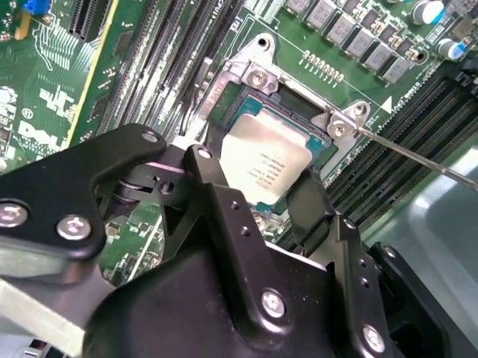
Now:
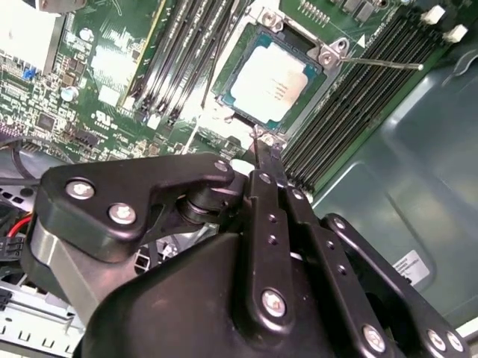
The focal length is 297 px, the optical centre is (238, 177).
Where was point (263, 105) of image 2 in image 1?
[251, 186]
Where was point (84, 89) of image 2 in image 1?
[14, 160]
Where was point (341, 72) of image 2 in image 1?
[358, 143]
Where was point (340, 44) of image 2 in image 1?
[357, 108]
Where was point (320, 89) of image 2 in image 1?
[328, 164]
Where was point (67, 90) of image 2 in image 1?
out of view
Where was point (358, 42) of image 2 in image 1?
[383, 106]
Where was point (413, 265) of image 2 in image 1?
out of view
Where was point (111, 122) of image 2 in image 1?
hidden
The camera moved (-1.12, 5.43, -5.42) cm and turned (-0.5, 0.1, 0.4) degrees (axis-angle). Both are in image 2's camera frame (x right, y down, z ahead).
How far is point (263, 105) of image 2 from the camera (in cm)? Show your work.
Same point in image 1: (251, 186)
Lens distortion: small
Without the rotation = (251, 186) rotated by (0.5, -0.1, -0.4) degrees = (251, 183)
Disparity in y = 183 - 105 = 78 px
Pixels from centre = 183 - 177 = 6 px
Depth = (focal length * move down - pixels from centre * move ahead) / disparity = (297 * 5.43 - 6 * (-5.42)) / 78 = (1612.71 - (-32.52)) / 78 = 1645.23 / 78 = 21.1 cm
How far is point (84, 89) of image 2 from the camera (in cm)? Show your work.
Same point in image 1: (14, 160)
Lens distortion: small
Without the rotation = (14, 160) rotated by (0.5, -0.1, -0.4) degrees = (13, 159)
Disparity in x = 13 - 84 = -71 px
Pixels from centre = 13 - 238 = -225 px
Depth = (focal length * move right - pixels from centre * move ahead) / disparity = (297 * (-1.12) - (-225) * (-5.42)) / (-71) = (-332.64 - 1219.5) / (-71) = -1552.14 / (-71) = 21.9 cm
